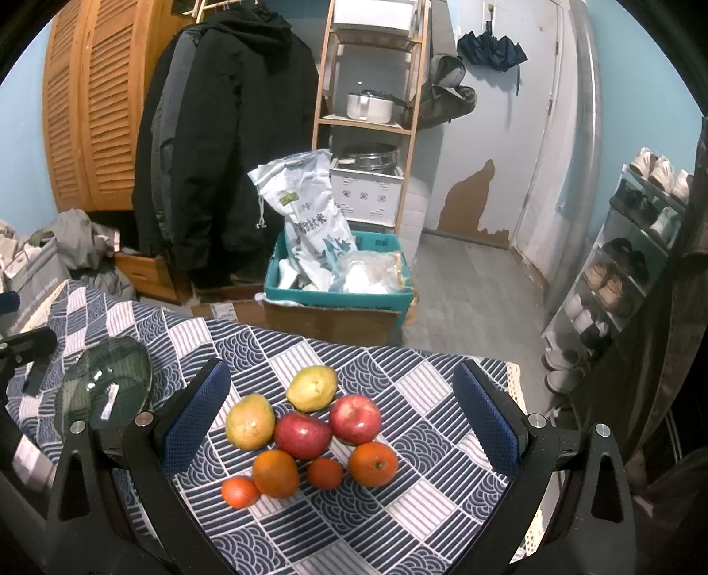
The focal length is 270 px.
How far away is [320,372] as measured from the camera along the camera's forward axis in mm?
366

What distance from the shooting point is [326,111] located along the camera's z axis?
31.67 inches

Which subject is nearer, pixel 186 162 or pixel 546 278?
pixel 186 162

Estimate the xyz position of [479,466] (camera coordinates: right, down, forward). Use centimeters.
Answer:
(20.2, 26.5, 29.9)

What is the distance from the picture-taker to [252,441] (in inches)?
11.21

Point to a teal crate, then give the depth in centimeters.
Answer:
(336,291), 64.6 centimeters

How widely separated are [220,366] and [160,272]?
3.259 ft

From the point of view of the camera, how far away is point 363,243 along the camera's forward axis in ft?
2.658

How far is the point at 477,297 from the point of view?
4.038 feet

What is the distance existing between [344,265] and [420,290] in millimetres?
685

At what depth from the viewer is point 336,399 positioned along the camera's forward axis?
356mm

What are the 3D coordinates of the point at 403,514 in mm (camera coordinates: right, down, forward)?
(79, 297, 257)

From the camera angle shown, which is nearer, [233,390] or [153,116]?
[233,390]

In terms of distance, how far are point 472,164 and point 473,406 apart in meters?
1.667

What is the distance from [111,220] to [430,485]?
1.360m

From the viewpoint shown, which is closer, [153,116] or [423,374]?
[423,374]

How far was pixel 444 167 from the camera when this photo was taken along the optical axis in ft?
4.659

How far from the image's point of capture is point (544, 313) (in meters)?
1.166
